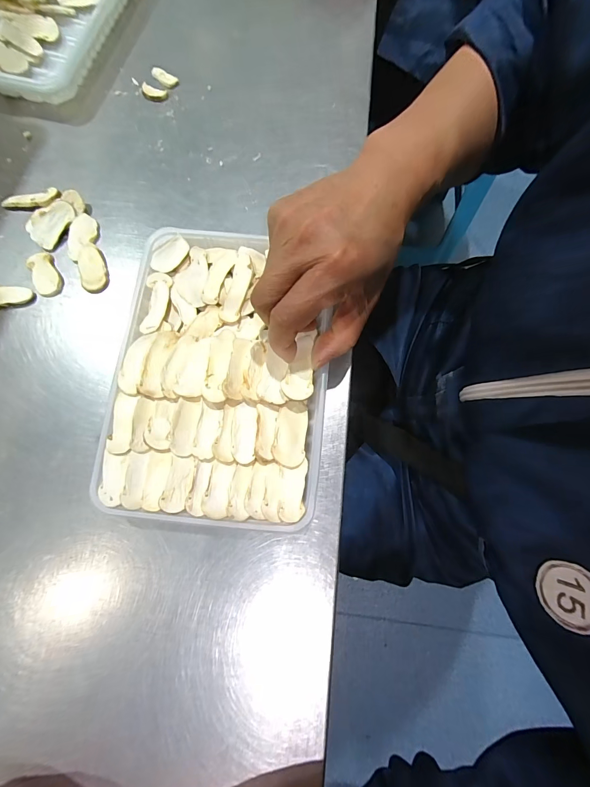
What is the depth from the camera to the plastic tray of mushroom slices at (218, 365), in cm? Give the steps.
Edges: (208, 230), (208, 524)
Physical span across the view ≈ 23.2 cm
Span in the image = 524 - 230 = 294 px
Focal length ≈ 330 px
Depth = focal length × physical span / span in the image = 330 × 23.2 / 294 = 26.0 cm
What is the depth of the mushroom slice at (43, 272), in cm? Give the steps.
Edges: (39, 252), (52, 296)
Physical span across the view ≈ 4.2 cm
Span in the image = √((52 - 39)² + (296 - 252)²) = 46 px
Depth = focal length × physical span / span in the image = 330 × 4.2 / 46 = 30.1 cm
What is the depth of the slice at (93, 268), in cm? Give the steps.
Edges: (87, 243), (98, 293)
Physical span across the view ≈ 4.6 cm
Span in the image = √((98 - 87)² + (293 - 243)²) = 51 px
Depth = focal length × physical span / span in the image = 330 × 4.6 / 51 = 29.8 cm
